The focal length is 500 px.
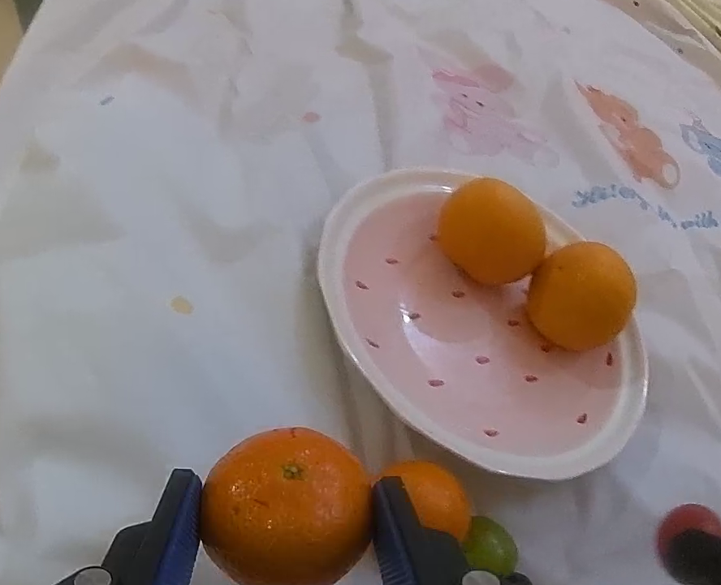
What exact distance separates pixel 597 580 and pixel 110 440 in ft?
0.755

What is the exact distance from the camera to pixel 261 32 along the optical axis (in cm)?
38.0

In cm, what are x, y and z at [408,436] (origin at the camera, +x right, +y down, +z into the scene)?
(2.3, 6.3, 21.7)

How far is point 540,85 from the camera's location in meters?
0.429

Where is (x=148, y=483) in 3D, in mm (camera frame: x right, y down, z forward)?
(-79, 71, 165)

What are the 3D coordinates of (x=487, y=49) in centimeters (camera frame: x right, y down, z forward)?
(13.3, -24.4, 45.0)

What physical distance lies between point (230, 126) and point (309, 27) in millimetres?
163

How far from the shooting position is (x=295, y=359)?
0.218 metres

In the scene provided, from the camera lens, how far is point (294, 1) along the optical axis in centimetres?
42.3

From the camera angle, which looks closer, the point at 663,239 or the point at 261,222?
the point at 261,222

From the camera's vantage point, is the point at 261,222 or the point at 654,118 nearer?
the point at 261,222

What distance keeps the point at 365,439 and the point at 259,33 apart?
1.114ft

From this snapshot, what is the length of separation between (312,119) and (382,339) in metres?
0.166

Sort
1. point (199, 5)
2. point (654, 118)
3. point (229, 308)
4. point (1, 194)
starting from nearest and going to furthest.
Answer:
1. point (229, 308)
2. point (1, 194)
3. point (199, 5)
4. point (654, 118)

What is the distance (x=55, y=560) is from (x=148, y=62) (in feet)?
1.052

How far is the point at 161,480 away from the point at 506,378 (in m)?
0.177

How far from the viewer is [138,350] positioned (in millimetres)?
193

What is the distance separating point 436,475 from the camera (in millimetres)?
183

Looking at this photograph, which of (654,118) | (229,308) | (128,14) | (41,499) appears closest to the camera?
(41,499)

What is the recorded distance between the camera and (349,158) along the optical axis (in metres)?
0.309

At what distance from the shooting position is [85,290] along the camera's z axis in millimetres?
206

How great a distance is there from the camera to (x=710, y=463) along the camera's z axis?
0.231 metres
